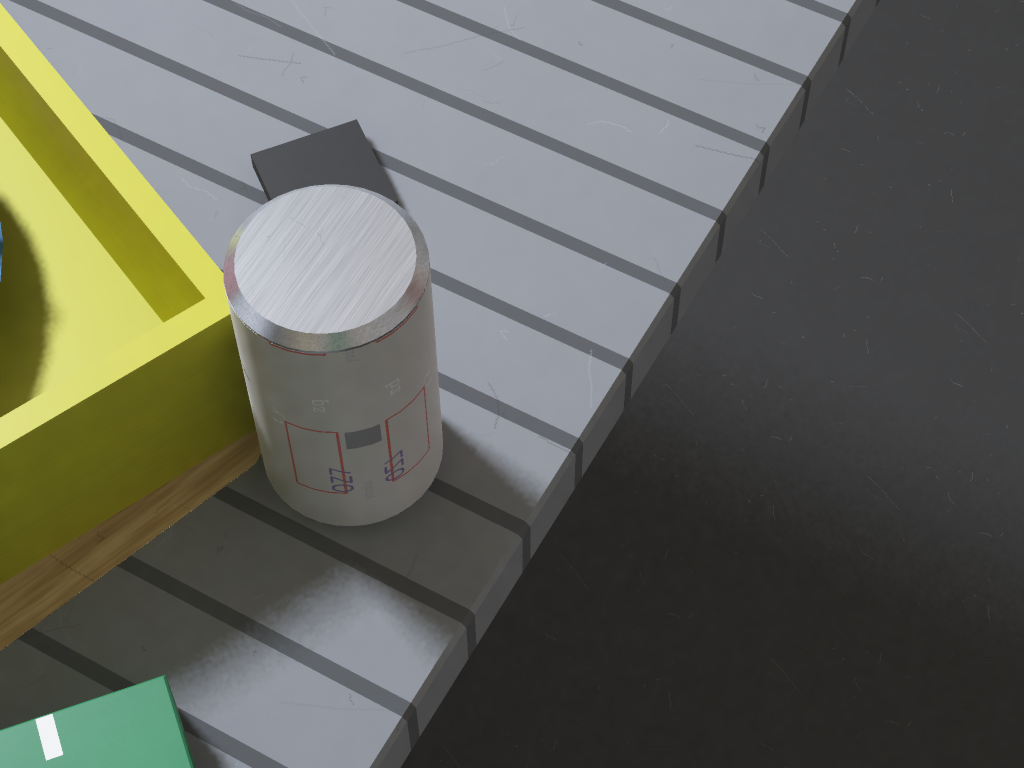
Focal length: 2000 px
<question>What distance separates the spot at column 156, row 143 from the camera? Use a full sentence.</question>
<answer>The camera sees the spot at column 156, row 143 at a depth of 82.0 cm.</answer>
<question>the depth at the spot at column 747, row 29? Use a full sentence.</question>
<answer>In this image, the depth of the spot at column 747, row 29 is roughly 85.1 cm.</answer>
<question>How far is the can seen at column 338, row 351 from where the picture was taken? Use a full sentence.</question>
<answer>Seen from the camera, the can seen at column 338, row 351 lies at a depth of 62.4 cm.</answer>
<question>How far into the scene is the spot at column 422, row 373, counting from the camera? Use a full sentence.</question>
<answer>In this image, the depth of the spot at column 422, row 373 is roughly 66.6 cm.</answer>
